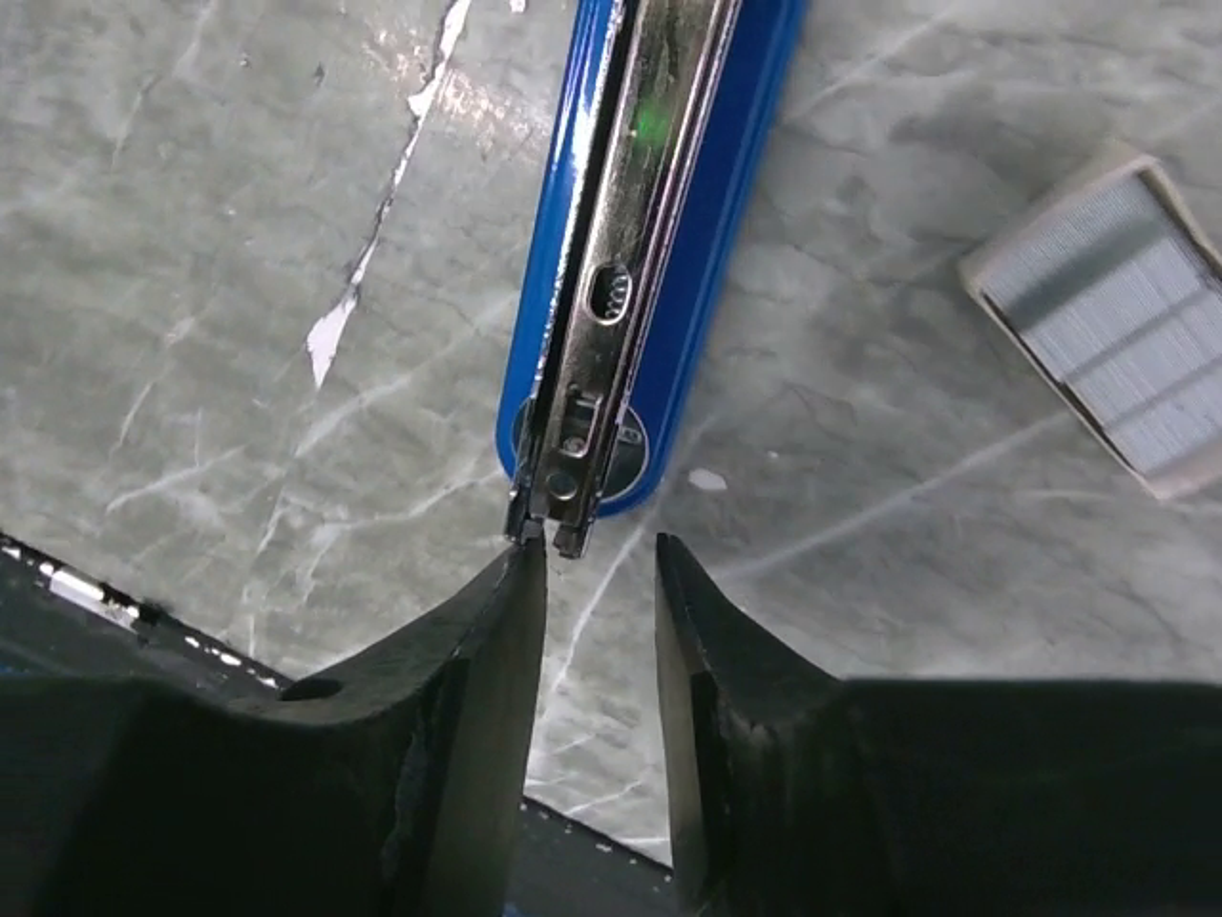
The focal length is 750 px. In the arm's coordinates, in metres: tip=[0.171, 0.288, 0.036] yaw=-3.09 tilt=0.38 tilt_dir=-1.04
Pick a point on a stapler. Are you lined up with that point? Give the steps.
Stapler: at (673, 81)
Spot straight below the gripper: (608, 518)
Offset right in the image ≈ 0.013 m
Offset up in the image ≈ 0.084 m
Image right, in the arm's axes = (cos(yaw), sin(yaw)) = (cos(-3.09), sin(-3.09)) = (-0.999, -0.052)
Image up, in the arm's axes = (-sin(yaw), cos(yaw)) = (0.052, -0.999)
Move = offset right * image right + offset up * image up = 0.013 * (-0.999, -0.052) + 0.084 * (0.052, -0.999) = (-0.009, -0.085) m
New position = tip + move = (0.171, 0.288) + (-0.009, -0.085) = (0.162, 0.203) m
Distance to move = sqrt((-0.009)^2 + (-0.085)^2) = 0.085 m
Lined up (within 0.02 m)? 0.085 >= 0.02, so no
